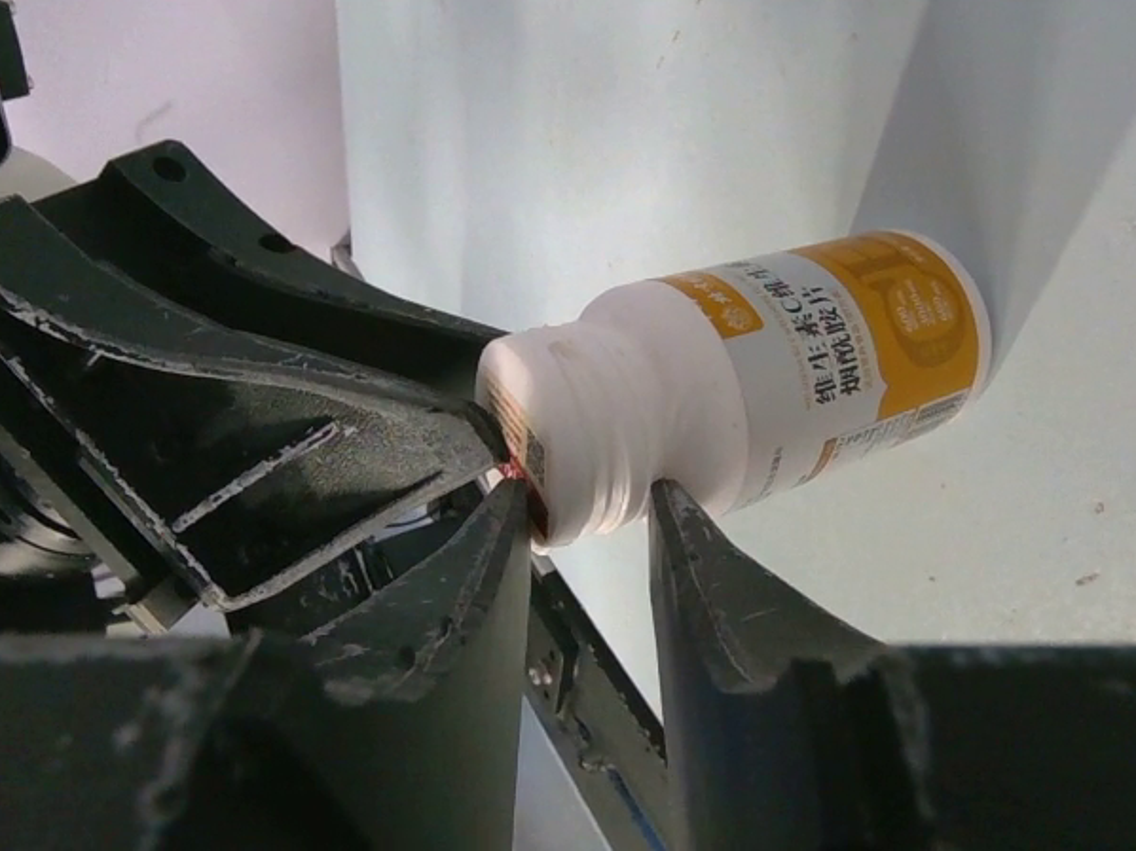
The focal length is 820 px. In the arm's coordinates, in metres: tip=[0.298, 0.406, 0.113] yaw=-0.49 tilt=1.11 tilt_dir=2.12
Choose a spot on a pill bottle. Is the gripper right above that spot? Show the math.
Pill bottle: pixel (732, 376)
Spot straight below the gripper: (940, 391)
Gap right in the picture ~ 0.009 m, after correcting for the viewing angle (in raw pixels, the point is left of the landing spot)
Gap up in the picture ~ 0.022 m
Picture right, in the arm's axes = (cos(yaw), sin(yaw)) = (cos(-0.49), sin(-0.49)) = (0.882, -0.471)
Picture up, in the arm's axes = (-sin(yaw), cos(yaw)) = (0.471, 0.882)
Move = gap right * picture right + gap up * picture up = 0.009 * (0.882, -0.471) + 0.022 * (0.471, 0.882) = (0.018, 0.015) m
Goal = tip + move = (0.298, 0.406) + (0.018, 0.015) = (0.316, 0.421) m
Length of the move = sqrt(0.018**2 + 0.015**2) = 0.023 m
Lined up (within 0.02 m)? 0.023 >= 0.02, so no
